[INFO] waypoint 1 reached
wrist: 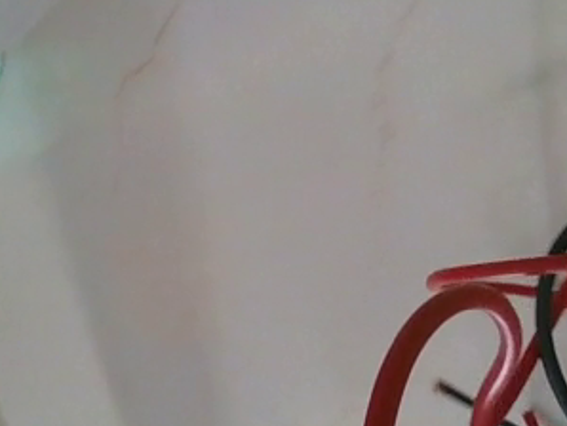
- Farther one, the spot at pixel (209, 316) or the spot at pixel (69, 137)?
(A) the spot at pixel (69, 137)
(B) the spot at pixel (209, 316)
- (A)
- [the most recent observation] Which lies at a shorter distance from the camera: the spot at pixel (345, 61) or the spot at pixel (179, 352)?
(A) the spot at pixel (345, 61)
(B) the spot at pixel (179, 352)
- (A)
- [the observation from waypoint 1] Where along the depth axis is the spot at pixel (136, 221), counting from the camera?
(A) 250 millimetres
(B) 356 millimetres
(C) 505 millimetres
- (B)
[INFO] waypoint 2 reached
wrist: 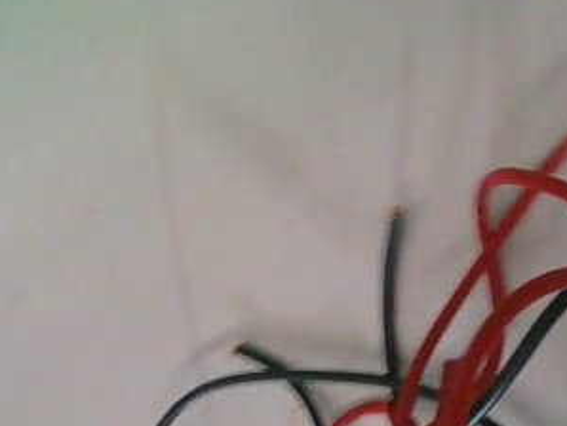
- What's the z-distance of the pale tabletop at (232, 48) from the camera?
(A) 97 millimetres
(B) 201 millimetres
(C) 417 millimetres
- (B)
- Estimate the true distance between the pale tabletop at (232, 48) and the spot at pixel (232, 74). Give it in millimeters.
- 7 millimetres
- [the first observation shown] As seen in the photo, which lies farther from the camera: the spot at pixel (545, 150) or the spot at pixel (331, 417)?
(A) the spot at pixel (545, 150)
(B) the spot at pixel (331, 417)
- (B)
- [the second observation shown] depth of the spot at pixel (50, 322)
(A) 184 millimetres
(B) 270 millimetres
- (B)
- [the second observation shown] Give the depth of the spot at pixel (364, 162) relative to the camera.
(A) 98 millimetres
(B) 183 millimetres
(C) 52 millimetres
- (B)
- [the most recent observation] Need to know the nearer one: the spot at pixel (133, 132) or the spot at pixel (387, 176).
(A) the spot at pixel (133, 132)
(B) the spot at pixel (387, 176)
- (B)
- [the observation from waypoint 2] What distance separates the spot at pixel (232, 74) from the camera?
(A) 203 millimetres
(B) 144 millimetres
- (A)
